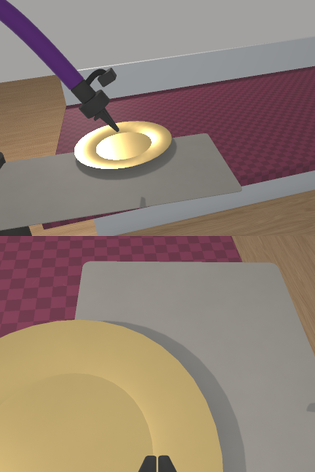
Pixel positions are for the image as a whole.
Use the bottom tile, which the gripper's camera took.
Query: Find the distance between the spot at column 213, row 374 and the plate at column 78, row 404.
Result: The 3D distance between the spot at column 213, row 374 and the plate at column 78, row 404 comes to 137 millimeters.
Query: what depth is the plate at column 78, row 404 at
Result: The distance from the camera to the plate at column 78, row 404 comes out to 200 millimeters.
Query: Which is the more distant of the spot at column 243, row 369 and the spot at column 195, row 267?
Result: Of the spot at column 243, row 369 and the spot at column 195, row 267, the camera is farther from the spot at column 195, row 267.
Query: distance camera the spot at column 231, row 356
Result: The estimated depth of the spot at column 231, row 356 from the camera is 231 millimeters.
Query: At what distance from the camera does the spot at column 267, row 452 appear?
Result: The z-distance from the camera to the spot at column 267, row 452 is 190 millimeters.
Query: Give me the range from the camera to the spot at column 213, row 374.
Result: Seen from the camera, the spot at column 213, row 374 lies at a depth of 222 millimeters.
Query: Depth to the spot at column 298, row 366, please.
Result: The image puts the spot at column 298, row 366 at a depth of 229 millimeters.
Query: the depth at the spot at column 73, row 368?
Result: The depth of the spot at column 73, row 368 is 213 millimeters.
